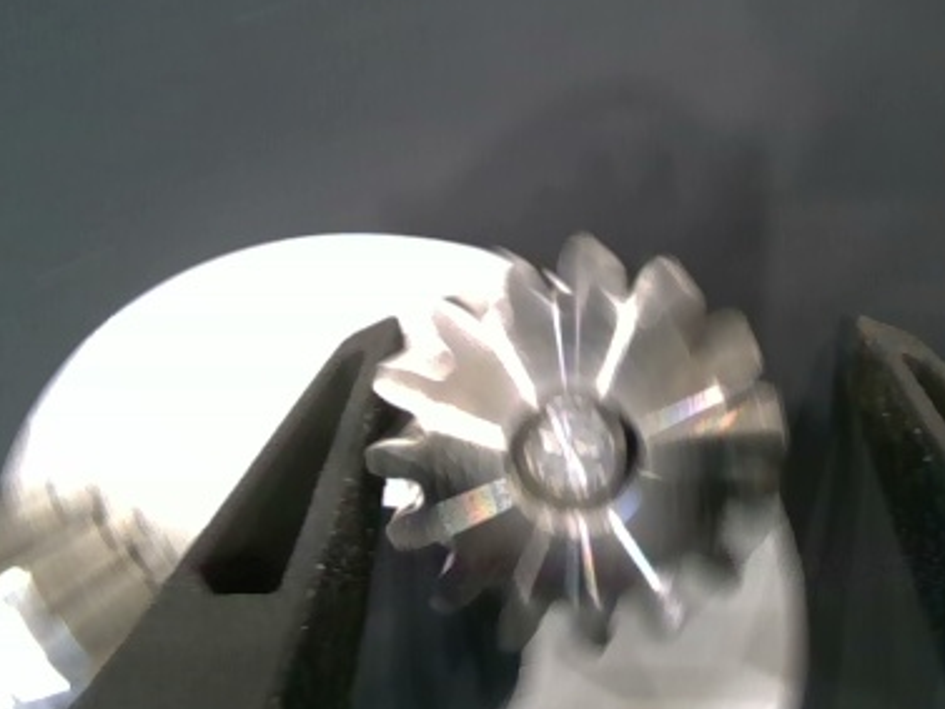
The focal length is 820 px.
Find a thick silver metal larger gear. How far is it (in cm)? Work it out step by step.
Position in the image: (595, 432)
Edges: (439, 599), (696, 291)
Size in pixels = √((696 − 439)² + (599 − 291)²) = 401 px
Real size ≈ 5.1 cm
Distance = focal length × real size / size in pixels = 820 × 5.1 / 401 = 10.4 cm
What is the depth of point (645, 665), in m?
0.131
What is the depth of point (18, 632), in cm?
11.5
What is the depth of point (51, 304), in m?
0.129
